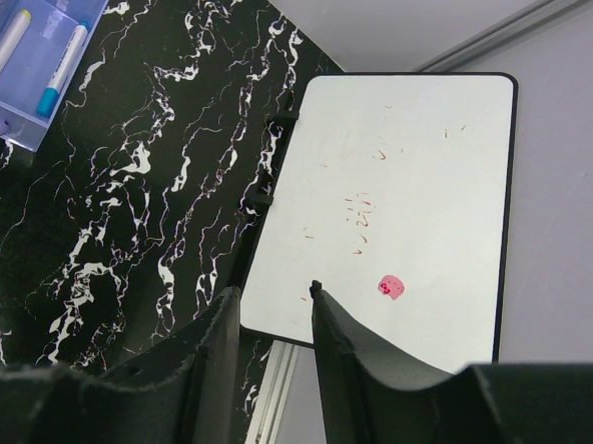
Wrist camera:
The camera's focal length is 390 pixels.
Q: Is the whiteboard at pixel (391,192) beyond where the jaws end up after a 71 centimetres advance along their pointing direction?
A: no
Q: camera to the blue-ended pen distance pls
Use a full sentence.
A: The distance from the camera to the blue-ended pen is 43.0 centimetres.
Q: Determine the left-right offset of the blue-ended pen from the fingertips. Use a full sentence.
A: The arm's lateral step to align the jaws with the blue-ended pen is 22.7 centimetres left.
